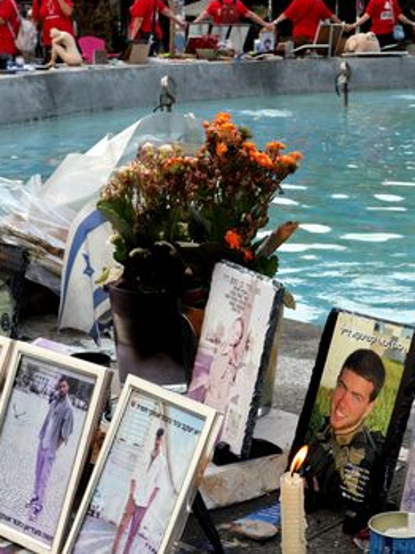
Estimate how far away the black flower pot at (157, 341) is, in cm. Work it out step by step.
Edge pixels: (158, 292), (158, 385)
Real size: about 25.2 cm
Apparent size = 385 - 292 = 93 px
Focal length: about 1320 px
Distance = focal length * real size / apparent size = 1320 * 25.2 / 93 = 357.7 cm
